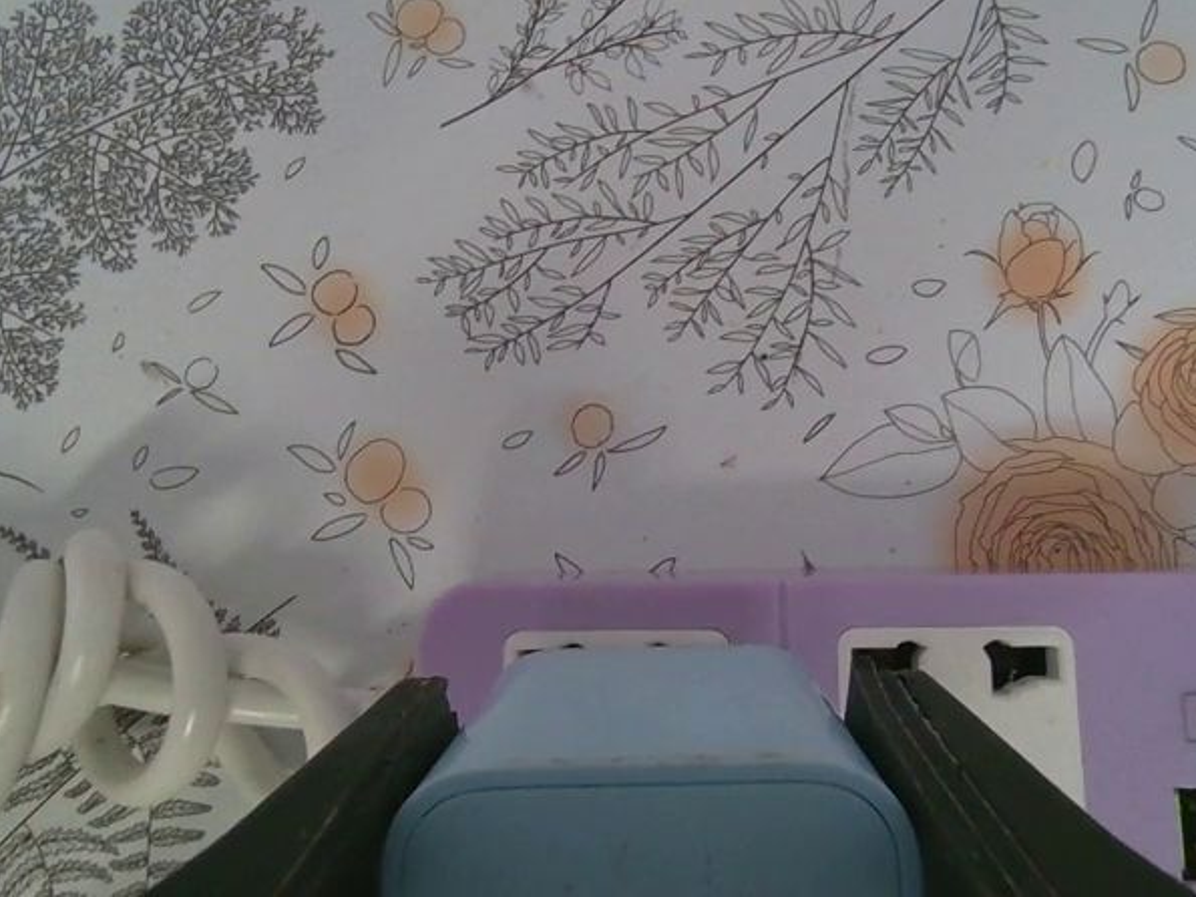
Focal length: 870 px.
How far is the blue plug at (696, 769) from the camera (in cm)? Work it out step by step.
Real size ≈ 3.6 cm
Opposite edges: (433, 769), (873, 769)
Size in the image = 873 - 433 = 440 px
Depth = focal length × real size / size in the image = 870 × 3.6 / 440 = 7.1 cm
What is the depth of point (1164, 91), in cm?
16.6
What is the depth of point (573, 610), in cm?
13.0
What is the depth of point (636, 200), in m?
0.171
